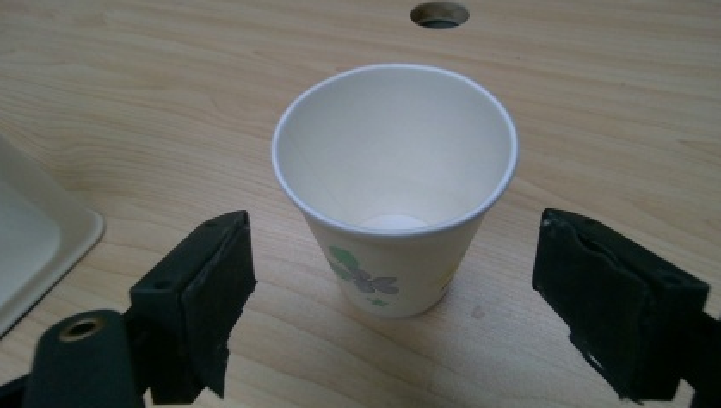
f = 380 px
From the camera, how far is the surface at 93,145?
Around 246 millimetres
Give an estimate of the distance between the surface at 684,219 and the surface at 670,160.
Around 40 millimetres
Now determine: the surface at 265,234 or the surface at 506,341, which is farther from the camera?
The surface at 265,234
